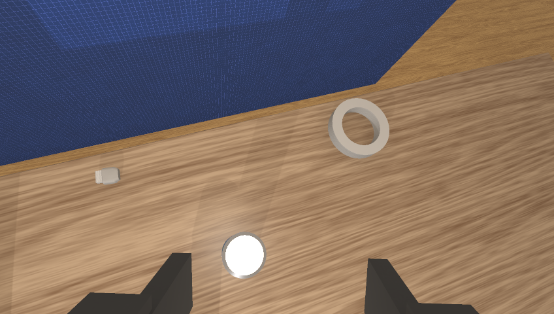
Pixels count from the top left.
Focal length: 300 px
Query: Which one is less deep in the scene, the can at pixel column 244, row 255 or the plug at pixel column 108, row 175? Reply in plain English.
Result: The can, by the look of it.
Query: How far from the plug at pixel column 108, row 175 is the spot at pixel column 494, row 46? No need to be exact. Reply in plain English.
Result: It's about 199 cm.
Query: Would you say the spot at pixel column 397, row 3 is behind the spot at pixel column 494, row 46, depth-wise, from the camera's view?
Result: no
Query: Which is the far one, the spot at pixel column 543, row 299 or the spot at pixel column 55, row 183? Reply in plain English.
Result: My answer is the spot at pixel column 543, row 299.
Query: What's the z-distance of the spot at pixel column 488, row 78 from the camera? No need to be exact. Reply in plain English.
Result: 67 cm, roughly.
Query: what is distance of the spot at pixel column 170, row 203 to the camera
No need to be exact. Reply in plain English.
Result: About 48 cm.
